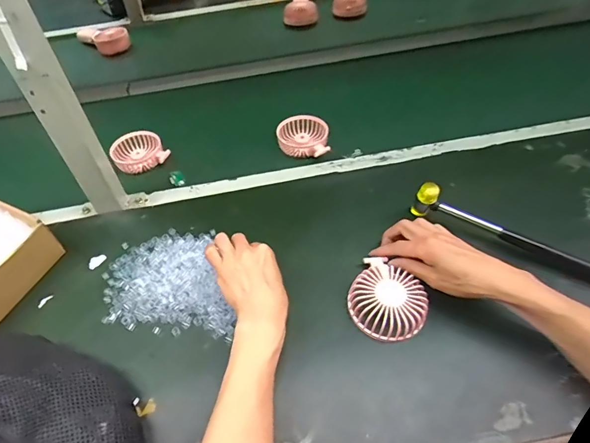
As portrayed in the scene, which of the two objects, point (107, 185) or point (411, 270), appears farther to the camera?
point (107, 185)

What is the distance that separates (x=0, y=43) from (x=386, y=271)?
0.494 m

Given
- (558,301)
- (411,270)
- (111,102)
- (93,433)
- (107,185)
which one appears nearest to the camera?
(93,433)

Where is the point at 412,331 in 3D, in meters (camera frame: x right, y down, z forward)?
(0.132, 0.124, 0.450)

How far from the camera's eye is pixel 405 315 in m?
0.444

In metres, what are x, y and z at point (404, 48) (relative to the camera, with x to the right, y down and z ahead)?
(0.247, -0.392, 0.906)

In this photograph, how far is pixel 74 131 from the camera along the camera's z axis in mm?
476

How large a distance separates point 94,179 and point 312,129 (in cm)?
39.5

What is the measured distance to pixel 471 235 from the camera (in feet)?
1.735

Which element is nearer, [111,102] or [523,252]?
[523,252]

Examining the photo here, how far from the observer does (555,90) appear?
958mm

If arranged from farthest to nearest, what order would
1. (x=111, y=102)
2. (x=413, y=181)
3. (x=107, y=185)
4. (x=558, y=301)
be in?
(x=111, y=102)
(x=413, y=181)
(x=107, y=185)
(x=558, y=301)

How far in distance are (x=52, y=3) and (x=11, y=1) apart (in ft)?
6.136

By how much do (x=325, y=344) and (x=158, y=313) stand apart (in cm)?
24.5

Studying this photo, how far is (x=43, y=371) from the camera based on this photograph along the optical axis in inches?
14.81

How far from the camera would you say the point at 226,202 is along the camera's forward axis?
1.915ft

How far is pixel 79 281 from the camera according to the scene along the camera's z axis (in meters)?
0.503

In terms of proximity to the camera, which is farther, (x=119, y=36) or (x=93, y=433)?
(x=119, y=36)

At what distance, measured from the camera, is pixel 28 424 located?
340 millimetres

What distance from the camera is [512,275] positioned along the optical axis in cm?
42.8

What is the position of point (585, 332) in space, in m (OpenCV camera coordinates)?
(0.276, 0.105, 0.393)

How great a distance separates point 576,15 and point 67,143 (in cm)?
113.5

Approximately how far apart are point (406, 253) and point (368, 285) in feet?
0.200
